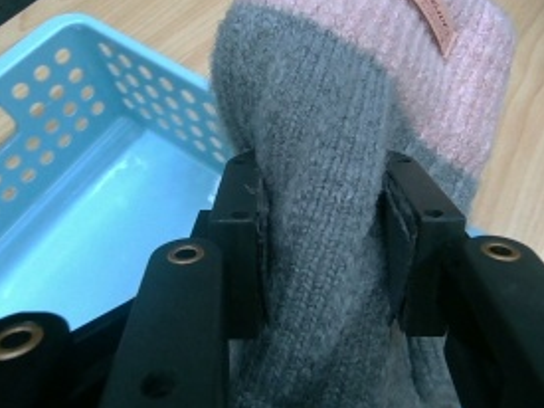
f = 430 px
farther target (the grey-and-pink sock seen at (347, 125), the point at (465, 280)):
The grey-and-pink sock seen at (347, 125)
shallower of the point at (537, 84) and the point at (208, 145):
The point at (208, 145)
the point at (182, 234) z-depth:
27.3 centimetres
